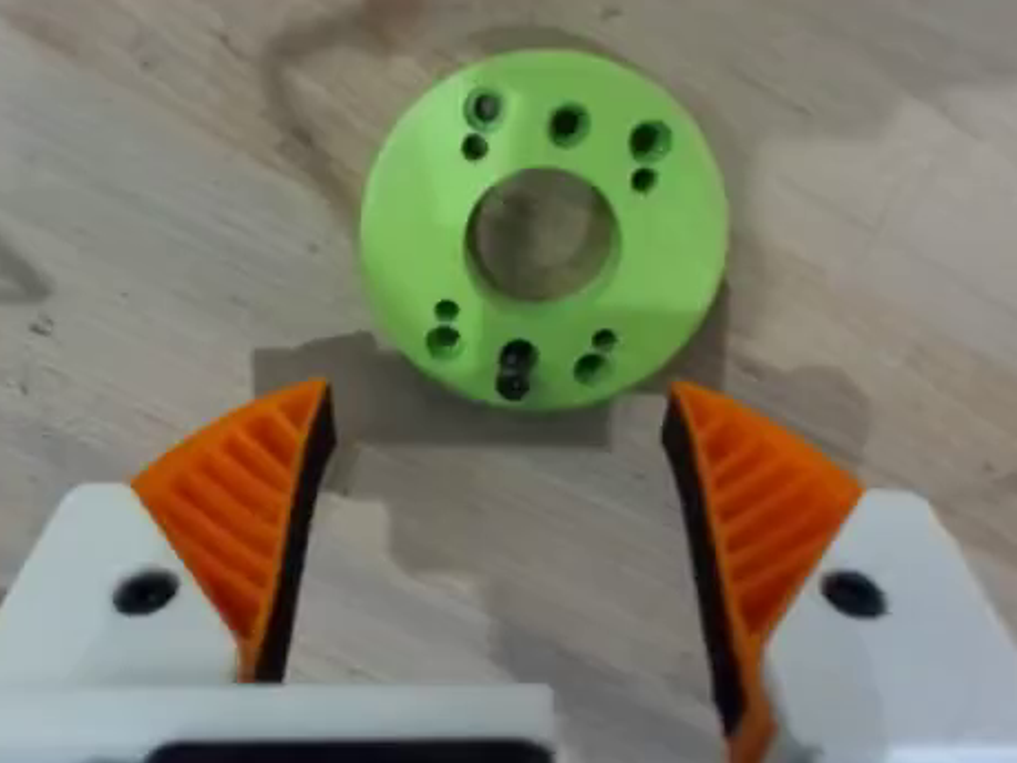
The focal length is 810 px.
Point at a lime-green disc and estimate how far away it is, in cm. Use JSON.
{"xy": [543, 109], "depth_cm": 18.4}
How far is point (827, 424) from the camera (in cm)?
22.9
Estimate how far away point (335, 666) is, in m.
0.264
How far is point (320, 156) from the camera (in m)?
0.209
